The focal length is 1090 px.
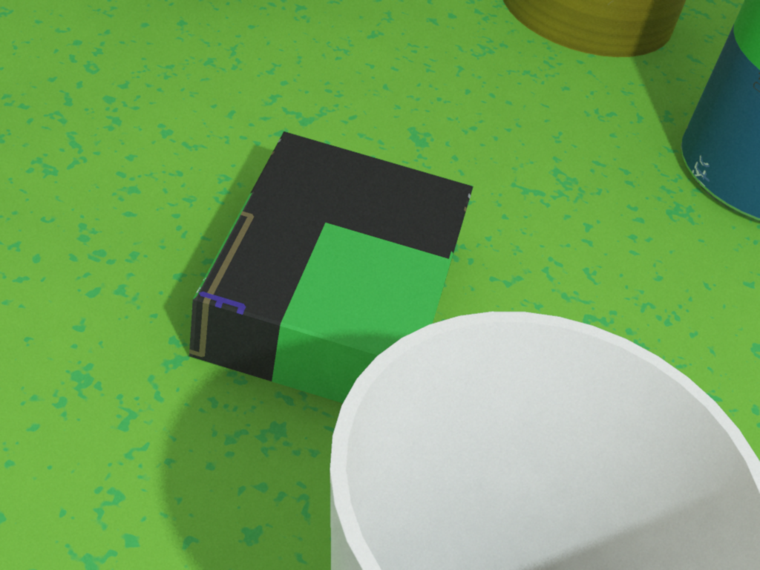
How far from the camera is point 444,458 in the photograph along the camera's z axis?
26.4 centimetres

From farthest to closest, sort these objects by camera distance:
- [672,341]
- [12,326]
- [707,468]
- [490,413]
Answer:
1. [672,341]
2. [12,326]
3. [490,413]
4. [707,468]

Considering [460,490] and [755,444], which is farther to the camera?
[755,444]

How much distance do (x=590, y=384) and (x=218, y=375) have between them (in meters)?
0.14

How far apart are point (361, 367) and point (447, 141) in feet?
0.49

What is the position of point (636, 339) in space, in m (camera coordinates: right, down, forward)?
(0.090, 0.019, 0.383)

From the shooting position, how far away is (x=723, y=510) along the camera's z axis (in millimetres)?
229

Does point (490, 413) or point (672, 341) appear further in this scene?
point (672, 341)

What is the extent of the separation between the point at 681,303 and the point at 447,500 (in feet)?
0.54

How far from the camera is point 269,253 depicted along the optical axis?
343 millimetres

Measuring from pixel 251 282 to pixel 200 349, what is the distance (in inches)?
1.09

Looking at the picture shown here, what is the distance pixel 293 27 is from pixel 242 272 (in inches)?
7.33

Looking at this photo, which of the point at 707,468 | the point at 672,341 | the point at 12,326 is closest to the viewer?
the point at 707,468

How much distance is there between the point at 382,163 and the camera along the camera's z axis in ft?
1.26

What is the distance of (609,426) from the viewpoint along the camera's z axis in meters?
0.25

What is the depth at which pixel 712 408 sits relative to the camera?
23.3 centimetres

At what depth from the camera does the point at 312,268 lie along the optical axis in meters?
0.34

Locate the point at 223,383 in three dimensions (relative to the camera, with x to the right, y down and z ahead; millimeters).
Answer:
(-48, 31, 339)

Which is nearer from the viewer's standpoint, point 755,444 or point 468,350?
point 468,350

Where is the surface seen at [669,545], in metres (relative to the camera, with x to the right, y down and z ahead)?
(0.065, 0.059, 0.245)

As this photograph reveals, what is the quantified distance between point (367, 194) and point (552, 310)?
78 mm

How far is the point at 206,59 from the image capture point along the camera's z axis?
45.8 cm

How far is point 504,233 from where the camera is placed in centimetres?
41.1
